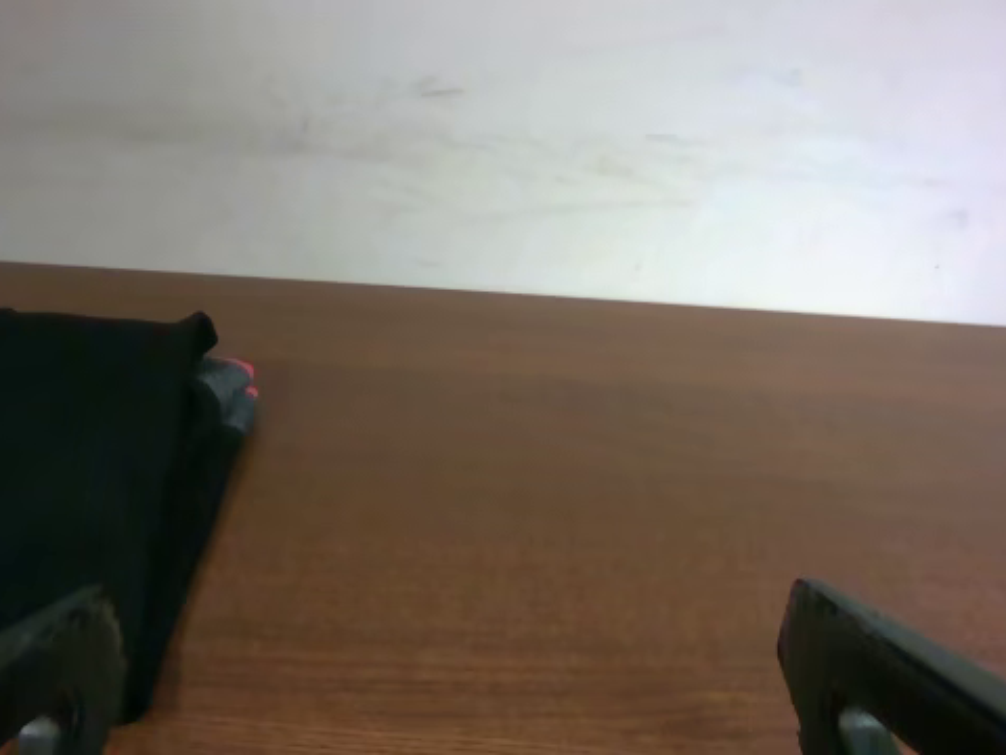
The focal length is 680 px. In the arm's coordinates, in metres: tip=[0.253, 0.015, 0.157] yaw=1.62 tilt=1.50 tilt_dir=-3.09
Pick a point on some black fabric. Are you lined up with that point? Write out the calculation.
Black fabric: pixel (28, 483)
Going straight down, the gripper lands: below the image
Gap right in the image ≈ -0.191 m
Gap up in the image ≈ 0.181 m
Image right, in the arm's axes = (cos(yaw), sin(yaw)) = (cos(1.62), sin(1.62)) = (-0.049, 0.999)
Image up, in the arm's axes = (-sin(yaw), cos(yaw)) = (-0.999, -0.049)
Move = gap right * image right + gap up * image up = -0.191 * (-0.049, 0.999) + 0.181 * (-0.999, -0.049) = (-0.171, -0.200) m
Target = tip + move = (0.253, 0.015) + (-0.171, -0.200) = (0.082, -0.185) m
Distance to move = sqrt((-0.171)^2 + (-0.200)^2) = 0.263 m
Lined up (within 0.02 m)? 0.263 >= 0.02, so no
